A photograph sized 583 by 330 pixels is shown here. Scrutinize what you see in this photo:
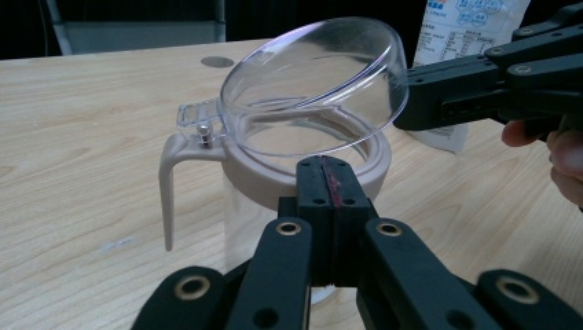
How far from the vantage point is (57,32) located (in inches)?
48.94

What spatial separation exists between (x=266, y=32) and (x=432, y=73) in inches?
74.33

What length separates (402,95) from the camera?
0.375 ft

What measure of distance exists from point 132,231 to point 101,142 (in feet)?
0.373

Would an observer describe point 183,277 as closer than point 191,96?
Yes

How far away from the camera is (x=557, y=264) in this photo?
220 millimetres

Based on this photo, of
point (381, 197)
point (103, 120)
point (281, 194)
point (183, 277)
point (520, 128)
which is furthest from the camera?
point (103, 120)

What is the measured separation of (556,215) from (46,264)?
0.392 m

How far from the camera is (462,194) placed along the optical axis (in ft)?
0.898

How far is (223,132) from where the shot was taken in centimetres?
12.0

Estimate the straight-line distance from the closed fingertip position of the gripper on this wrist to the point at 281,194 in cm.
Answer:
1.7

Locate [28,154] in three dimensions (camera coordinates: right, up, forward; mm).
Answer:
(-211, 9, 237)

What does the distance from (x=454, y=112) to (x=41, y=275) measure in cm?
22.5

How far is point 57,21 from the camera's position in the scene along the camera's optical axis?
4.034 feet

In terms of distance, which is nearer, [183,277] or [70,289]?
[183,277]

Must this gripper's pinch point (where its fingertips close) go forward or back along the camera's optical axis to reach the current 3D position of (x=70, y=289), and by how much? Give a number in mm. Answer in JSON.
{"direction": "forward", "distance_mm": 46}

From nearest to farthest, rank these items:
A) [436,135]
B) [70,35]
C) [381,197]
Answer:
[381,197] → [436,135] → [70,35]

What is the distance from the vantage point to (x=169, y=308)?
5.3cm

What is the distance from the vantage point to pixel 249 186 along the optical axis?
10.9 cm

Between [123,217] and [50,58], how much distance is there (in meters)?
0.319

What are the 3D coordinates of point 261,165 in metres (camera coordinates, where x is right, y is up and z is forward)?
(-0.011, 0.000, 0.106)

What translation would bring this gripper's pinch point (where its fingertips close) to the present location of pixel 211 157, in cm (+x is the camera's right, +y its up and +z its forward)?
(-4.3, 1.1, 1.2)

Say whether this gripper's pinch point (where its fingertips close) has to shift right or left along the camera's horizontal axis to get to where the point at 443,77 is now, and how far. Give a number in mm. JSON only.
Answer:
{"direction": "right", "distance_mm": 51}

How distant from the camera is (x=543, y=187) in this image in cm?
30.0

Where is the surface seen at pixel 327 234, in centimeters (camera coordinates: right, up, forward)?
(0.9, -1.8, 7.6)

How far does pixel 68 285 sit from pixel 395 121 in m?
0.190

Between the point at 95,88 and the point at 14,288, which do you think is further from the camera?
the point at 95,88
